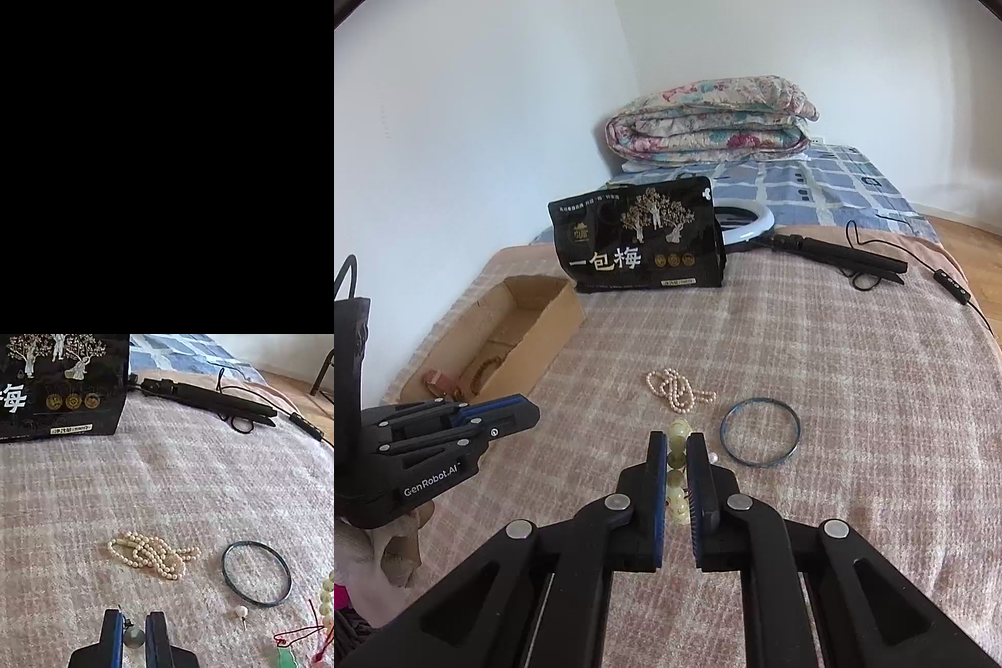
Prompt: In this picture, how far from the camera is the spot at pixel (9,628)? Report lengths in inches.
Response: Approximately 7.6 in

Prompt: the black snack bag at (15,375) or the black tripod at (207,397) nearer to camera
Response: The black snack bag

Prompt: Give the depth of the white pearl earring at (241,612) relative to the camera. Report lengths in inches.
Response: Approximately 9.8 in

Prompt: Please compare the small grey pearl earring at (134,638) and the spot at pixel (30,413) and say which is nearer to the camera.
Response: The small grey pearl earring at (134,638)

Prompt: Tell me: the spot at pixel (110,626) or the spot at pixel (109,529), which is nearer the camera?
Response: The spot at pixel (110,626)

